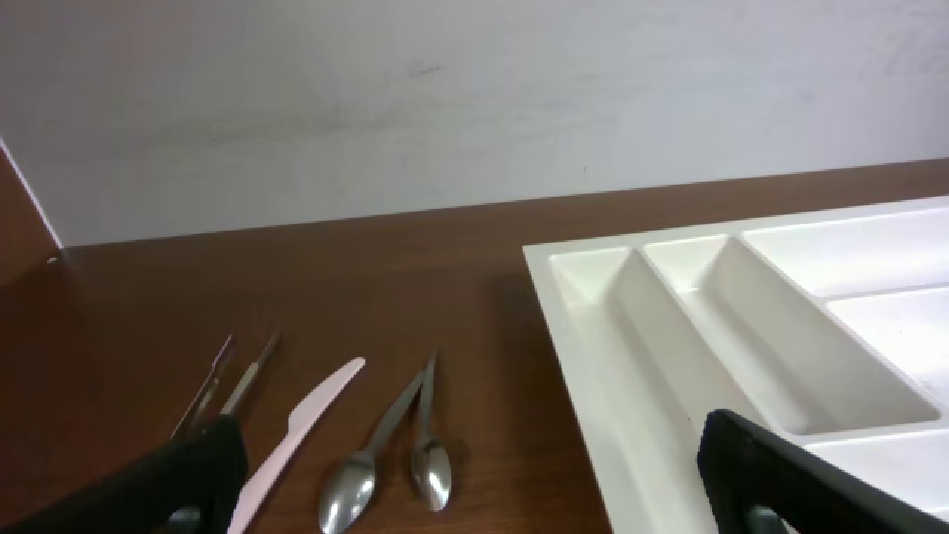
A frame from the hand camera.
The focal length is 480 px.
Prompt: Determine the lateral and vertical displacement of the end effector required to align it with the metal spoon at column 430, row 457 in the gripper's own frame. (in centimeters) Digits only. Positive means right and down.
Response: (-2.7, +15.6)

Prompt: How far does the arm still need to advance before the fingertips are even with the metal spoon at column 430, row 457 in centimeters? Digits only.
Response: 13.8

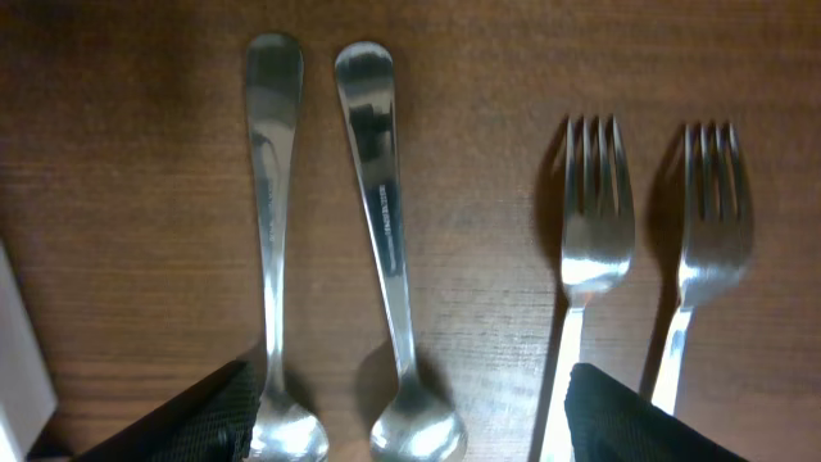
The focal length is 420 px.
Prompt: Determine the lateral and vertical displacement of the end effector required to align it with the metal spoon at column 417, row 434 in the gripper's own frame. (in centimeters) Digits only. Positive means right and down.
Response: (+0.5, +8.7)

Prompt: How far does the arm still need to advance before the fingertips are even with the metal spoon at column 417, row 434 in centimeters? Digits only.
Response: 5.7

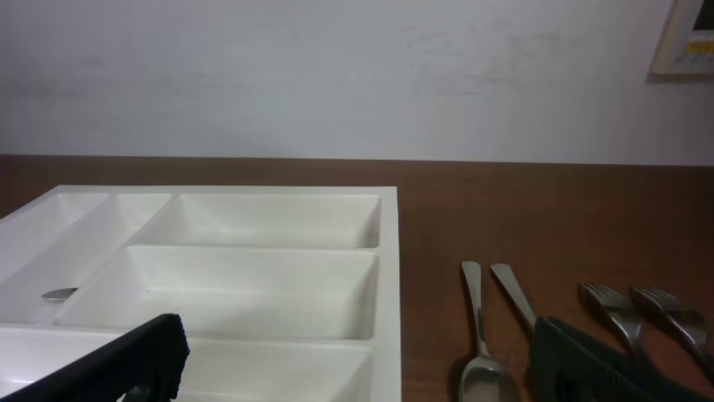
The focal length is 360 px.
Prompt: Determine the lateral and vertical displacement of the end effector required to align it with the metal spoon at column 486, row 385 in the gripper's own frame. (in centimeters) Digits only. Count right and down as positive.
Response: (+9.5, +15.8)

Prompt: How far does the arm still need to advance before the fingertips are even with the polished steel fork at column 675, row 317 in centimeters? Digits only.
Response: 15.6

